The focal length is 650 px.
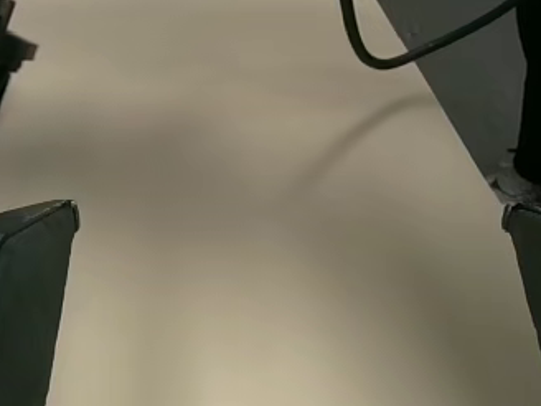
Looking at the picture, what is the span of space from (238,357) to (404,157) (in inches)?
5.07

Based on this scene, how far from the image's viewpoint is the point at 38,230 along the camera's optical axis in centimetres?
8.4

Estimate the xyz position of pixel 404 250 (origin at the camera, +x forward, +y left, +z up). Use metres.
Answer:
(0.277, -0.056, -0.020)

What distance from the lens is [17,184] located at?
30.5cm

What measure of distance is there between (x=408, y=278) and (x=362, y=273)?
0.018 metres

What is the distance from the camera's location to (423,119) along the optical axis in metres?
0.330

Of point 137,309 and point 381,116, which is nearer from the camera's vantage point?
point 137,309

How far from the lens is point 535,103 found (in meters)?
1.007

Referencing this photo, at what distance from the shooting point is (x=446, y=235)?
28.2 cm

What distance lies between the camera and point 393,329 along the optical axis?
9.90 inches

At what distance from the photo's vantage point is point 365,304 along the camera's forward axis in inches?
10.20

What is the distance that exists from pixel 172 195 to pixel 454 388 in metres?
0.145

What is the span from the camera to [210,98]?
346mm

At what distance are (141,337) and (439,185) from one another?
149 mm

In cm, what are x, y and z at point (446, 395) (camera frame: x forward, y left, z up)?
(23.4, -6.1, -6.7)

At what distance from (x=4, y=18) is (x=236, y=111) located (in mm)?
122

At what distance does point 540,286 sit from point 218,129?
9.76 inches

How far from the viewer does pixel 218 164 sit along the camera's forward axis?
314 millimetres

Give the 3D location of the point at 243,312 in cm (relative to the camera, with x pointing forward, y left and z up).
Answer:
(25.8, 1.1, -4.3)
